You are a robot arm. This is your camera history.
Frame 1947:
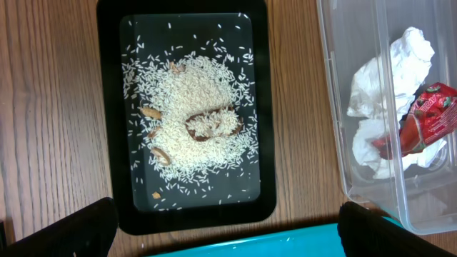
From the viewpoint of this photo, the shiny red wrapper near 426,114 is 30.7 centimeters away.
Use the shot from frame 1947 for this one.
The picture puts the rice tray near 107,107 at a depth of 28.2 centimeters.
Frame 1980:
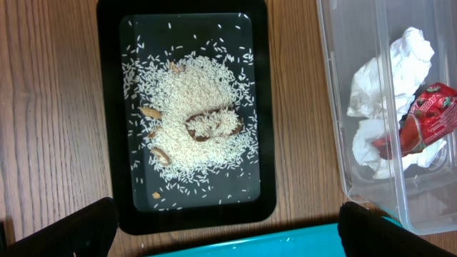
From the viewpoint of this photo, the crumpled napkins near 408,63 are 29.8 centimeters away.
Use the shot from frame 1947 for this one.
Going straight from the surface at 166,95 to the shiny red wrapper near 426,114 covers 34.4 centimeters.
